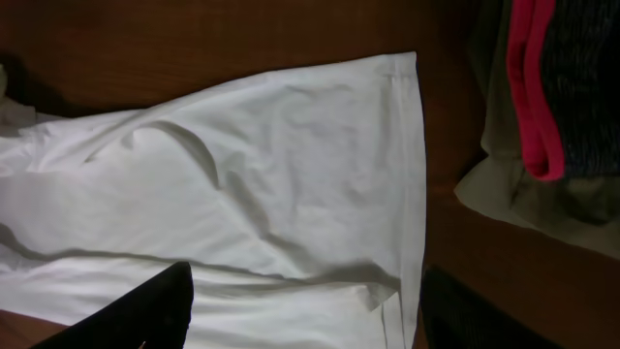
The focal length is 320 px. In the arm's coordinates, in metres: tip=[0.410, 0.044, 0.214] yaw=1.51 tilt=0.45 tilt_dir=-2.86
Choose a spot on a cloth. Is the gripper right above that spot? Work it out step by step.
Cloth: at (567, 207)
Going straight down, the gripper lands at: (343, 205)
Gap right in the picture ≈ 0.179 m
Gap up in the picture ≈ 0.007 m
Picture right, in the arm's axes = (cos(yaw), sin(yaw)) = (cos(1.51), sin(1.51)) = (0.061, 0.998)
Picture up, in the arm's axes = (-sin(yaw), cos(yaw)) = (-0.998, 0.061)
Move = gap right × picture right + gap up × picture up = 0.179 × (0.061, 0.998) + 0.007 × (-0.998, 0.061) = (0.004, 0.179) m
New position = tip + move = (0.410, 0.044) + (0.004, 0.179) = (0.414, 0.223) m
Distance to move = √(0.004² + 0.179²) = 0.179 m
Lined up (within 0.02 m)? 0.179 ≥ 0.02, so no
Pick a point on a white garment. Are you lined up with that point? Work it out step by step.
White garment: at (255, 179)
Going straight down, the gripper lands at: (343, 205)
Gap right in the picture ≈ -0.093 m
Gap up in the picture ≈ 0.025 m
Picture right, in the arm's axes = (cos(yaw), sin(yaw)) = (cos(1.51), sin(1.51)) = (0.061, 0.998)
Picture up, in the arm's axes = (-sin(yaw), cos(yaw)) = (-0.998, 0.061)
Move = gap right × picture right + gap up × picture up = -0.093 × (0.061, 0.998) + 0.025 × (-0.998, 0.061) = (-0.031, -0.091) m
New position = tip + move = (0.410, 0.044) + (-0.031, -0.091) = (0.379, -0.047) m
Distance to move = √((-0.031)² + (-0.091)²) = 0.096 m
Lined up (within 0.02 m)? 0.096 ≥ 0.02, so no
